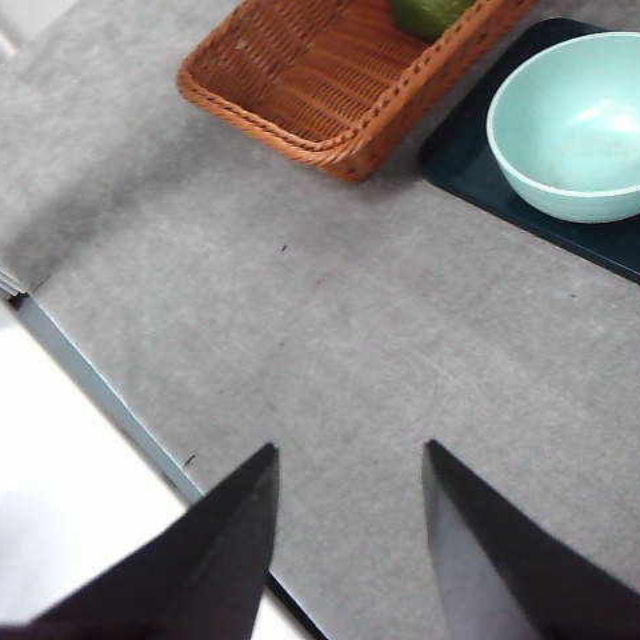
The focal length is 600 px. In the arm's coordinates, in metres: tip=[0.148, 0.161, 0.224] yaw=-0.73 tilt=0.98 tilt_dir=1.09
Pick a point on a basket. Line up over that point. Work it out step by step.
Basket: at (320, 79)
Going straight down, the gripper lands at: (493, 600)
Offset right in the picture ≈ -0.088 m
Offset up in the picture ≈ 0.386 m
Picture right, in the arm's axes = (cos(yaw), sin(yaw)) = (cos(-0.73), sin(-0.73)) = (0.745, -0.667)
Picture up, in the arm's axes = (-sin(yaw), cos(yaw)) = (0.667, 0.745)
Move = offset right × picture right + offset up × picture up = -0.088 × (0.745, -0.667) + 0.386 × (0.667, 0.745) = (0.192, 0.346) m
New position = tip + move = (0.148, 0.161) + (0.192, 0.346) = (0.340, 0.507) m
Length of the move = √(0.192² + 0.346²) = 0.396 m
Already lined up (within 0.02 m)? 0.396 ≥ 0.02, so no
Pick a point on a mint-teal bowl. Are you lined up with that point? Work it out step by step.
Mint-teal bowl: at (599, 127)
Going straight down, the gripper lands at: (493, 600)
Offset right in the picture ≈ 0.101 m
Offset up in the picture ≈ 0.265 m
Picture right, in the arm's axes = (cos(yaw), sin(yaw)) = (cos(-0.73), sin(-0.73)) = (0.745, -0.667)
Picture up, in the arm's axes = (-sin(yaw), cos(yaw)) = (0.667, 0.745)
Move = offset right × picture right + offset up × picture up = 0.101 × (0.745, -0.667) + 0.265 × (0.667, 0.745) = (0.252, 0.130) m
New position = tip + move = (0.148, 0.161) + (0.252, 0.130) = (0.400, 0.291) m
Length of the move = √(0.252² + 0.130²) = 0.284 m
Lined up (within 0.02 m)? 0.284 ≥ 0.02, so no
